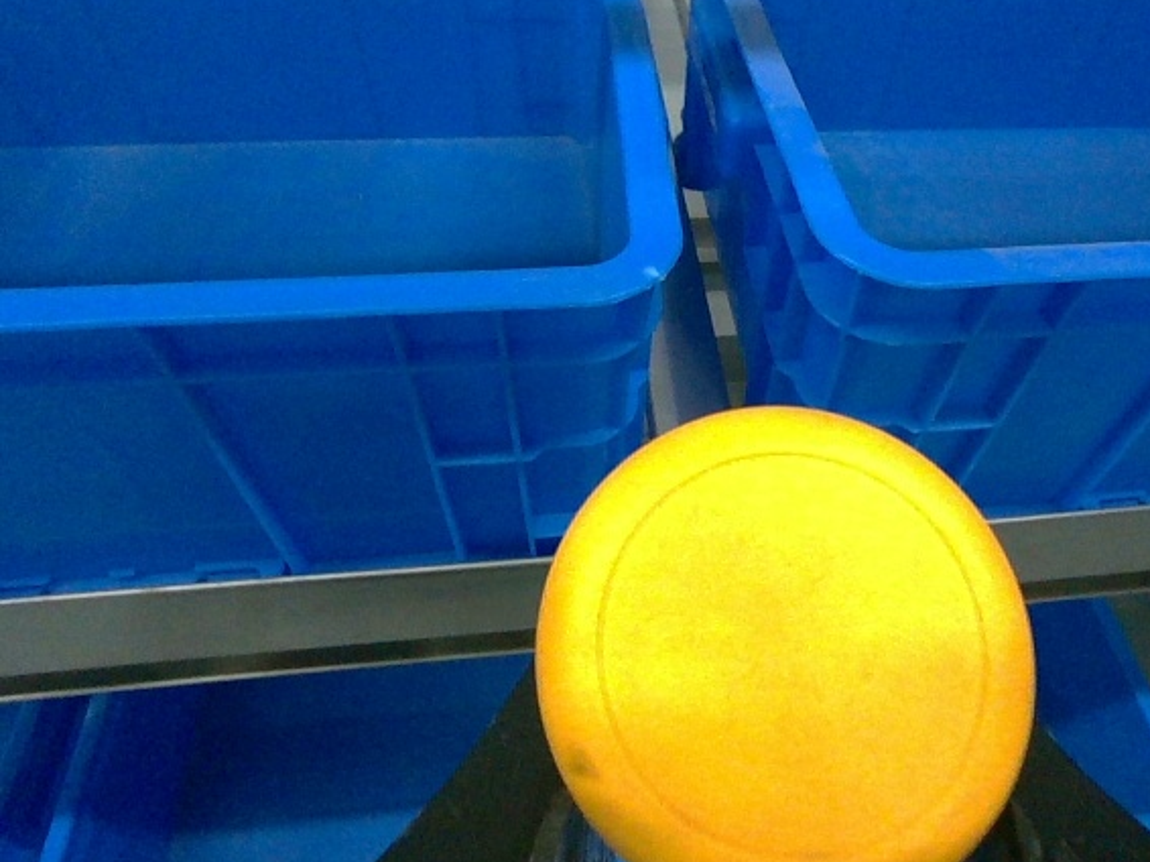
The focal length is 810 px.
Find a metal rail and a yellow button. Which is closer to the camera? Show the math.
Metal rail: at (267, 612), depth ≈ 31.0 cm
Yellow button: at (787, 639), depth ≈ 6.4 cm
Compare the depths: 6.4 < 31.0
Closer: yellow button
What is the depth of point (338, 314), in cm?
20.2
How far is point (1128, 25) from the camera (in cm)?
51.2
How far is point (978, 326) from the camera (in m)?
0.241
